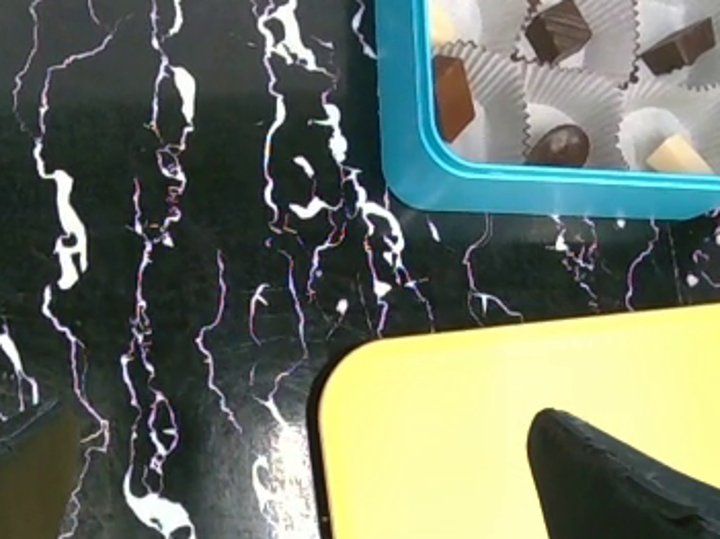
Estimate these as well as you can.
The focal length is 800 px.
[request] Can you tell me whether the spot at (489, 523) or the spot at (7, 462) is closer to the camera?
[reply] the spot at (7, 462)
[request] For this image, is the spot at (585, 249) less than 17 cm away from the camera? (Y/N)
[reply] N
[request] Less than 20 cm between the lens and the spot at (520, 95)? (Y/N)
[reply] N
[request] distance camera the spot at (95, 273)
[reply] ~34.0 cm
[request] What's the length of the vector from the spot at (95, 273) to the spot at (7, 462)?
[reply] ~23.9 cm
